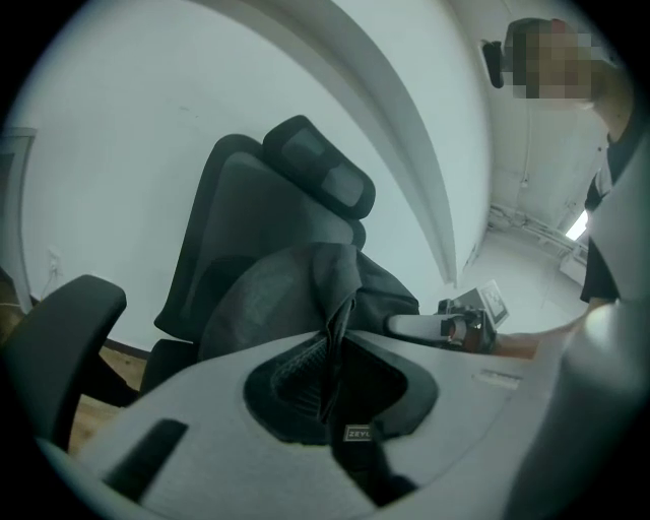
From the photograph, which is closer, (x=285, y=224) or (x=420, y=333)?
(x=420, y=333)

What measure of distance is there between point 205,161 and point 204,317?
0.39m

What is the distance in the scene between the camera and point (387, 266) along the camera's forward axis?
0.93 m

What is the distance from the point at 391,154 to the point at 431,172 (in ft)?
0.77

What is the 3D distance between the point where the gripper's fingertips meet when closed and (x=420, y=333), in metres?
0.12

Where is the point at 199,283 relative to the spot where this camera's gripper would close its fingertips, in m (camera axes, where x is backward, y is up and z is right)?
(-0.198, -0.008, -0.318)

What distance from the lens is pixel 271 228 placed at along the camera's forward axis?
1.261ft

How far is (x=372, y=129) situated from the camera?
0.49m

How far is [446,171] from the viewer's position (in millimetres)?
588

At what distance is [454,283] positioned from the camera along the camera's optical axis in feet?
7.32

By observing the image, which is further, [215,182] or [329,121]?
[329,121]

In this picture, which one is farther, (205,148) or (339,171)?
(339,171)

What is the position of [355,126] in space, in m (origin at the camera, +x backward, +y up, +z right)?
(-0.453, 0.486, 0.106)

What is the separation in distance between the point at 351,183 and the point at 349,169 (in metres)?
0.05

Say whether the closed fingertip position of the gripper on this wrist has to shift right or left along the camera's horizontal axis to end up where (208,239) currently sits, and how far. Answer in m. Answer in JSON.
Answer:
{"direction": "left", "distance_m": 0.287}

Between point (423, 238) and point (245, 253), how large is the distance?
3.835 feet

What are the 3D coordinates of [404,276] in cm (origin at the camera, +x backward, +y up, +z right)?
(-113.2, -14.2, 61.4)

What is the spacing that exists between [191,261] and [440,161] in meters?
0.98

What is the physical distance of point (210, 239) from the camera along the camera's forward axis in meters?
0.31

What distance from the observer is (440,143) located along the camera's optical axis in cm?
48.6

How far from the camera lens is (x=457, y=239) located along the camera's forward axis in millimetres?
1110

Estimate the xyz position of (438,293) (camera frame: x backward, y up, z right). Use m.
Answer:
(-2.150, -0.557, 1.812)

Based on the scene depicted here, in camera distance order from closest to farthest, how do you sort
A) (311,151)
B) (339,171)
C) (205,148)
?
(205,148) < (311,151) < (339,171)

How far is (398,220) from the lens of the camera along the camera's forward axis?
799 millimetres

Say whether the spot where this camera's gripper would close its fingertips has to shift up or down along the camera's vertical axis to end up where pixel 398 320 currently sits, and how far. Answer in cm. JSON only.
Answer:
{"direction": "down", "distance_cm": 2.1}

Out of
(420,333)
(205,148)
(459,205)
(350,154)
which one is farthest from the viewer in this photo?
(459,205)

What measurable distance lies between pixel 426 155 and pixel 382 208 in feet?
1.07
